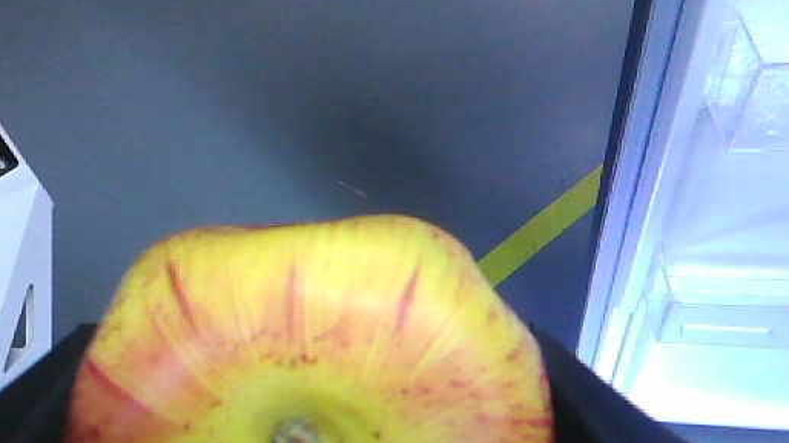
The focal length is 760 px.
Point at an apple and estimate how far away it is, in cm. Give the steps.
Position in the image: (309, 400)
Endpoints: (71, 399), (548, 399)
Apparent span = 548 − 71 = 477 px
Actual span ≈ 5.7 cm
Depth = focal length × actual span / apparent span = 760 × 5.7 / 477 = 9.1 cm
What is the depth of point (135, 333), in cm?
9.1
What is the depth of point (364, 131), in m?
1.55
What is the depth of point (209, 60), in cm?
176.7
